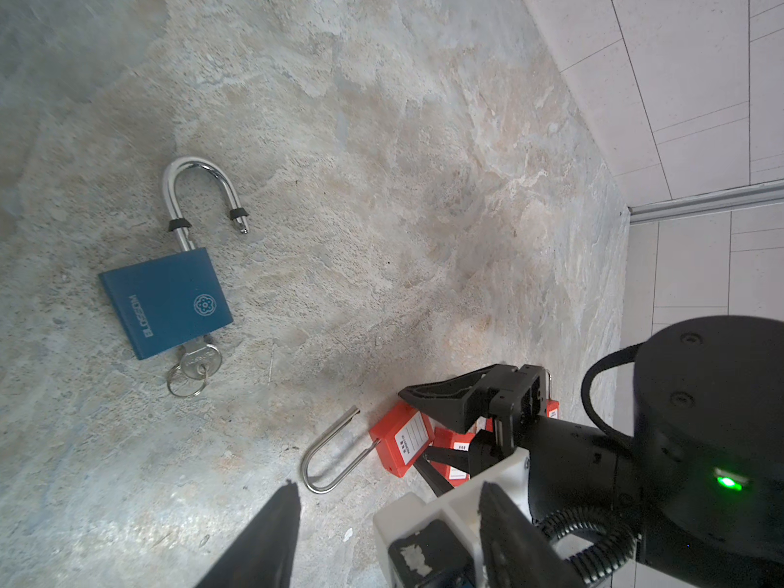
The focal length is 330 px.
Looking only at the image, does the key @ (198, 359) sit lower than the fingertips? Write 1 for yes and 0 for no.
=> 0
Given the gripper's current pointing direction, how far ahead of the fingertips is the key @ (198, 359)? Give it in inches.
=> 3.2 in
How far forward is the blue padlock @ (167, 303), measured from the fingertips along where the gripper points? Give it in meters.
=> 0.078 m
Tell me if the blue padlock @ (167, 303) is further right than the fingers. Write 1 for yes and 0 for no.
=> 0
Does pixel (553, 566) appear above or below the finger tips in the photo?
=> below
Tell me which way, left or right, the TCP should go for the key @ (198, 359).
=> left
